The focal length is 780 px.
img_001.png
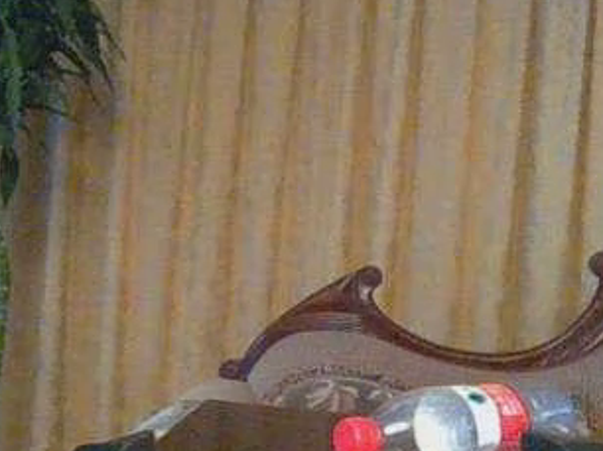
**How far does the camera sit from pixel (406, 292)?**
2.39 metres.

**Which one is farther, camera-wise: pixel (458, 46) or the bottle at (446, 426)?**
Pixel (458, 46).

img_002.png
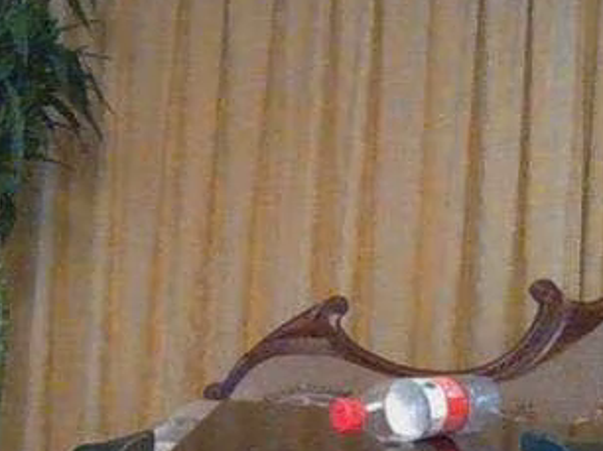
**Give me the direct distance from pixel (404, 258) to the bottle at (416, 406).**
1.87 metres.

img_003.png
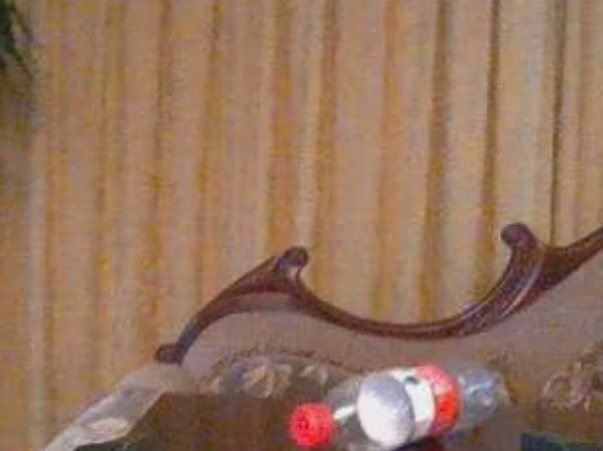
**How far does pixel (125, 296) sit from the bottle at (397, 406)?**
2.01 metres.

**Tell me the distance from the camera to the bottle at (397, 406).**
0.62 metres.

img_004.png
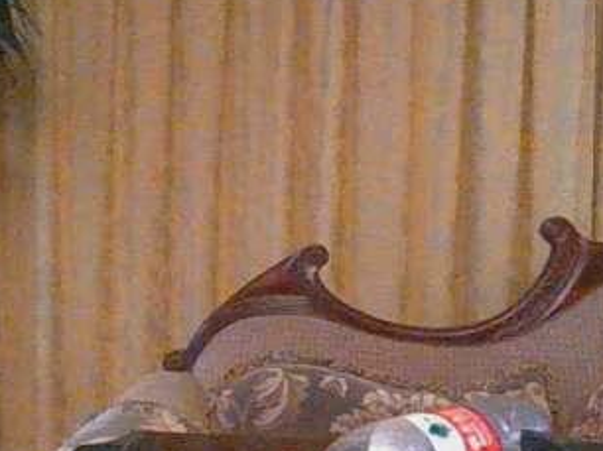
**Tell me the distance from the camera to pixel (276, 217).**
2.31 metres.

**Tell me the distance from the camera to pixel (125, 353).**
2.39 metres.

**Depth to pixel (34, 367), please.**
2.35 metres.

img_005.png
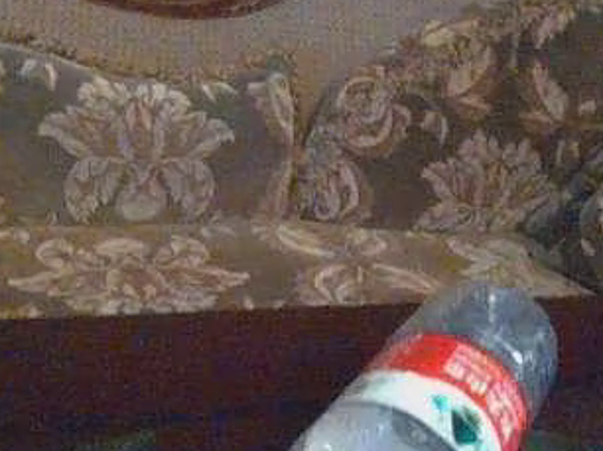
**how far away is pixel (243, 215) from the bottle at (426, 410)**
1.12 metres.

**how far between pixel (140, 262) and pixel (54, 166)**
0.21 metres.

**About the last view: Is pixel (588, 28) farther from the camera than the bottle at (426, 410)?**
Yes.

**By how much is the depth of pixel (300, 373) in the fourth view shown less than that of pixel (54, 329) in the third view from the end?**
0.95 metres.

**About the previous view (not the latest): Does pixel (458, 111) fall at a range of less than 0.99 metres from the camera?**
No.

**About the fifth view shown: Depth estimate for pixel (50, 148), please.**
1.19 metres.

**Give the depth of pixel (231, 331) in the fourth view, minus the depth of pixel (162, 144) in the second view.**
-0.94 metres.

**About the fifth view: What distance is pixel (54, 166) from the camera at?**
1.20 metres.

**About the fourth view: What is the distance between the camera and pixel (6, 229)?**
2.36 metres.

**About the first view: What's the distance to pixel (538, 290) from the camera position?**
2.31 metres.

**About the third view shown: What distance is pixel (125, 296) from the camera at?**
2.52 metres.

